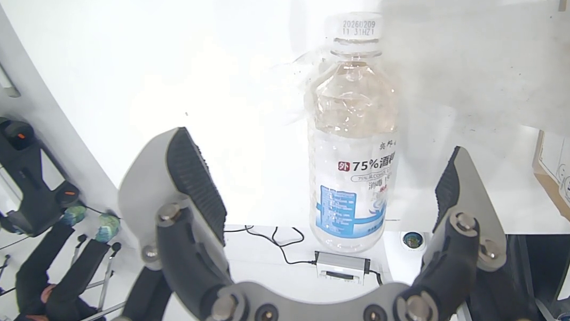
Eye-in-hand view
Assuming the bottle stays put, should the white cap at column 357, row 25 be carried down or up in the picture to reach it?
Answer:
Down
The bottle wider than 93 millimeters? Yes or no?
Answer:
No
